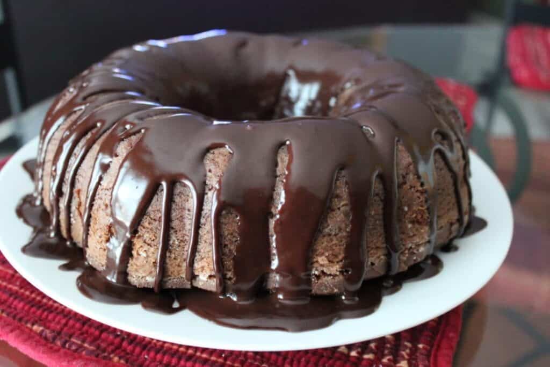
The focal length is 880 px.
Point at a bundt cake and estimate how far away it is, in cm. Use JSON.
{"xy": [253, 166], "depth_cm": 48.0}
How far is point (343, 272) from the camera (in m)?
0.498
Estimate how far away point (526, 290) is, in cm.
57.1
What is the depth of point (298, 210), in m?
0.480
